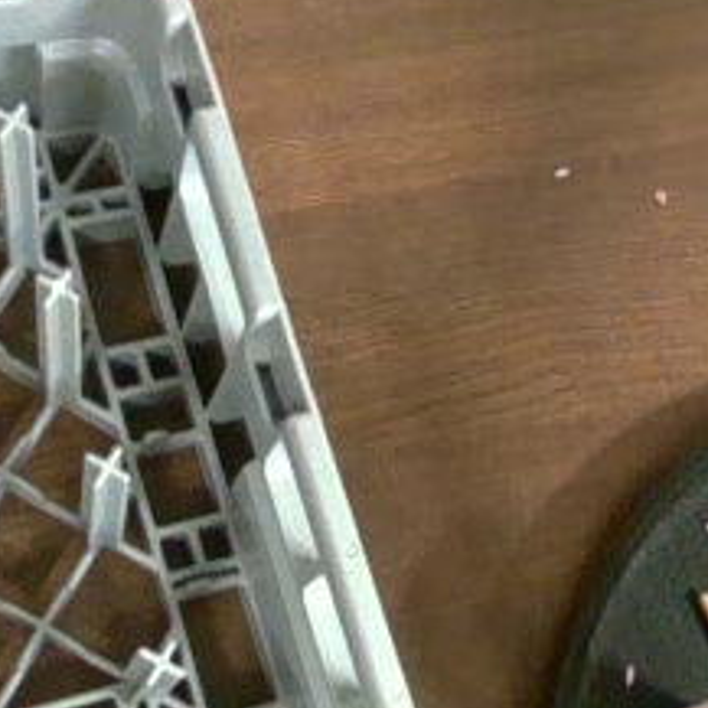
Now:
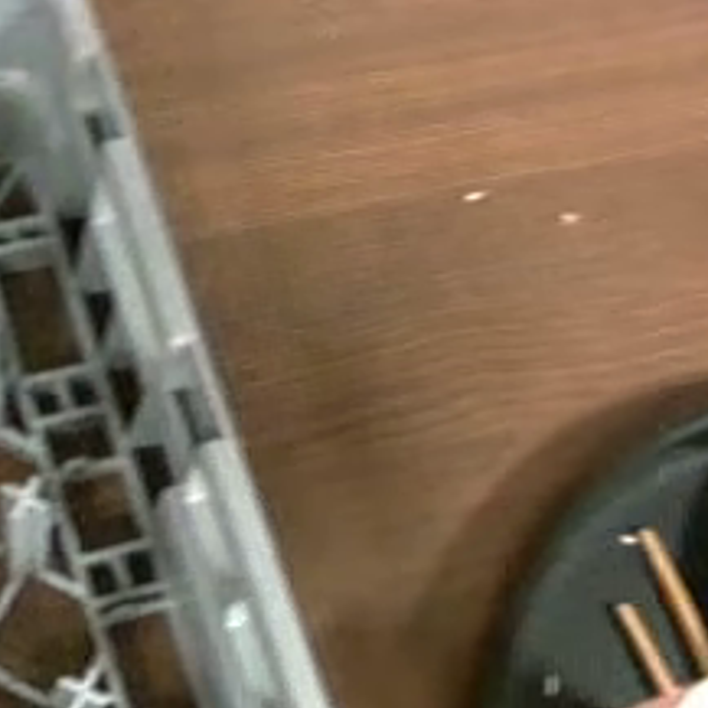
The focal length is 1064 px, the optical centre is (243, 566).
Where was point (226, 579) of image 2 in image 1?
[302, 555]
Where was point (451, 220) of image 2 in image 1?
[541, 196]
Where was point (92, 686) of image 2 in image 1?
[168, 658]
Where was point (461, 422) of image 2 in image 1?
[544, 403]
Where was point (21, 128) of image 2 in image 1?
[107, 98]
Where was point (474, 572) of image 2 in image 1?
[553, 557]
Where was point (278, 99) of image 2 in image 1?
[366, 70]
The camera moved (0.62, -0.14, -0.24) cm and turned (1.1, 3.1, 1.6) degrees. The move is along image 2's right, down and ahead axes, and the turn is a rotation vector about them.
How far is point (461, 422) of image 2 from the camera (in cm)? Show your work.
In image 1: (544, 403)
Lens distortion: small
Corrected for the turn = (544, 403) rotated by (-1.1, -3.1, -1.6) degrees = (478, 419)
Parallax in x = 478 - 461 = 17 px
Pixels from centre = 478 - 243 = 235 px
Depth = (focal length * move right - pixels from centre * move ahead) / parallax = (1064 * 0.62 - 235 * (-0.24)) / 17 = (659.68 - (-56.4)) / 17 = 716.08 / 17 = 42.1 cm
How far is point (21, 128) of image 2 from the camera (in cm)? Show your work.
In image 1: (107, 98)
Lens distortion: small
Corrected for the turn = (107, 98) rotated by (-1.1, -3.1, -1.6) degrees = (37, 123)
Parallax in x = 37 - 21 = 16 px
Pixels from centre = 37 - 243 = -206 px
Depth = (focal length * move right - pixels from centre * move ahead) / parallax = (1064 * 0.62 - (-206) * (-0.24)) / 16 = (659.68 - 49.44) / 16 = 610.24 / 16 = 38.1 cm
